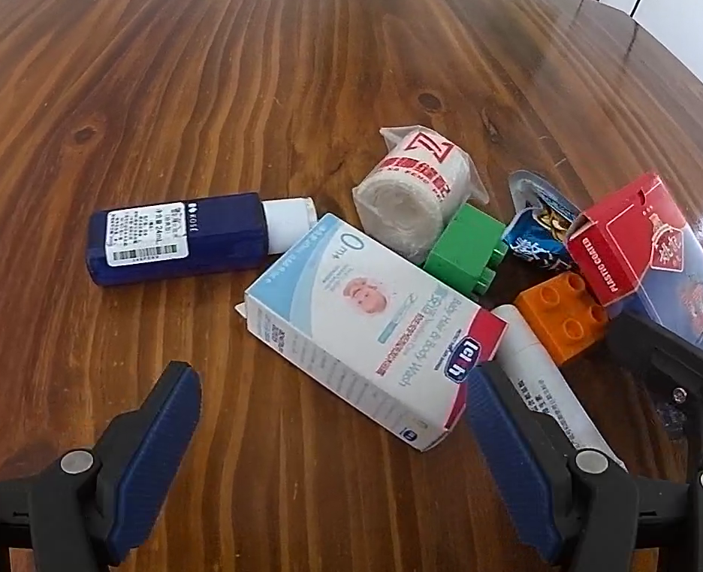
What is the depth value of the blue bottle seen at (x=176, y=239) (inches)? 5.9in from the camera.
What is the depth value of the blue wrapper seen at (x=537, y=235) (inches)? 7.0in from the camera.
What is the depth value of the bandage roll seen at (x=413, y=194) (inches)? 6.4in from the camera.
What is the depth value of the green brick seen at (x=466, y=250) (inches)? 6.1in from the camera.
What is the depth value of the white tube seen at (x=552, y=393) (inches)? 5.5in from the camera.
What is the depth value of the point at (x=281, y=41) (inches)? 11.3in from the camera.
